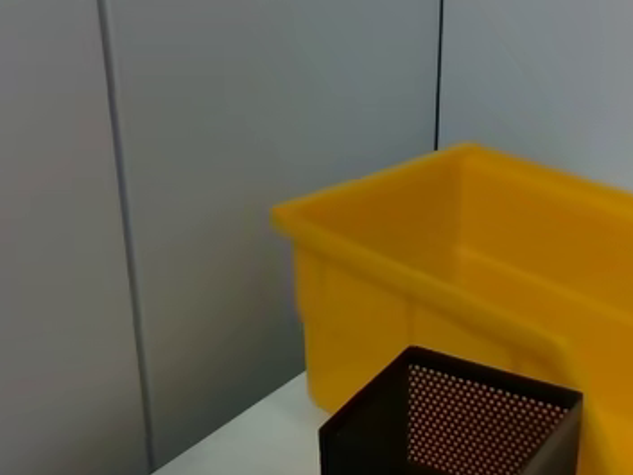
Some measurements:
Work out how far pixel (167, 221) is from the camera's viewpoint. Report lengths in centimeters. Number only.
56.7
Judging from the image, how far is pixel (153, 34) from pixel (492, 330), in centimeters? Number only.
21.9
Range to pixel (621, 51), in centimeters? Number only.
80.1
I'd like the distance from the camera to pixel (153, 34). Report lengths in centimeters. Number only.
53.1
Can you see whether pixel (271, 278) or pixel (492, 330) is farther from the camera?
pixel (271, 278)
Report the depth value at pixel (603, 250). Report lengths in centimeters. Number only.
55.8
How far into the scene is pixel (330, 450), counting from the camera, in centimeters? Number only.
38.6
